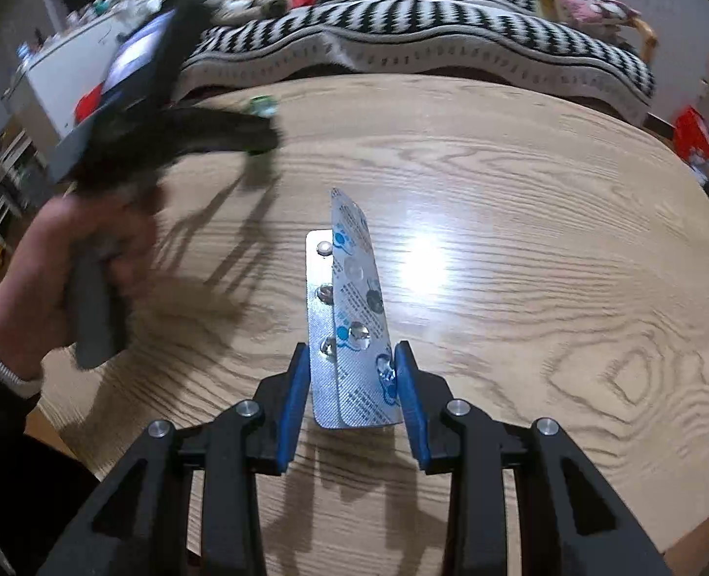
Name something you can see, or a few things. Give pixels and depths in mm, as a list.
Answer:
- table [547,300]: 164 mm
- green shell [263,105]: 249 mm
- folded silver blister pack [352,320]: 127 mm

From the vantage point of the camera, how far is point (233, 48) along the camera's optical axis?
650 mm

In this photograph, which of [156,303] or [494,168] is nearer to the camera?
[156,303]

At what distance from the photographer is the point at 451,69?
61.3cm

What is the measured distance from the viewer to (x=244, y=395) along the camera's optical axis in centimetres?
16.1

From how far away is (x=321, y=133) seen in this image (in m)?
0.280

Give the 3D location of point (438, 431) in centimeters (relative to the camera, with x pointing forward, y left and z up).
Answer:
(7.3, -2.3, -3.9)

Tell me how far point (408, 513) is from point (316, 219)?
202 millimetres

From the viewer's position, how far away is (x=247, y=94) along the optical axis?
1.244 ft

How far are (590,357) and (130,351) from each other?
0.328 metres

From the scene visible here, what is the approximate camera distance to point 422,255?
0.632 ft

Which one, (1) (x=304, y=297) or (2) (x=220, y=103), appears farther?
(2) (x=220, y=103)

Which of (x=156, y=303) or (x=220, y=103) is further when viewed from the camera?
(x=220, y=103)

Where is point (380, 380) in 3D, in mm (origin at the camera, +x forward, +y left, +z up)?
(117, -11, -37)

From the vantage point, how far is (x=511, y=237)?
190 mm

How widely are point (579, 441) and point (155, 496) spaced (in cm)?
19.3

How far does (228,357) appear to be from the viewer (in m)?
0.174

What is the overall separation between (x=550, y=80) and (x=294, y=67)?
0.731 m
